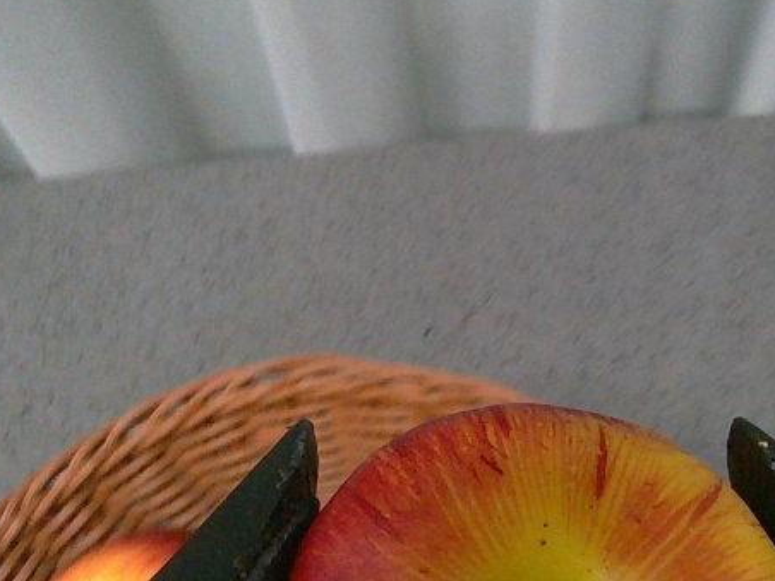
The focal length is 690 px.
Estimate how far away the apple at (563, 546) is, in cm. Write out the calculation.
Physical size ≈ 5.2 cm
Opposite edges: (300, 546), (774, 546)
Apparent size = 774 - 300 = 474 px
Depth = focal length × physical size / apparent size = 690 × 5.2 / 474 = 7.6 cm
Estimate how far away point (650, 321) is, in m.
0.300
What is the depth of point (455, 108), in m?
0.401
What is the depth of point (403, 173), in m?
0.376
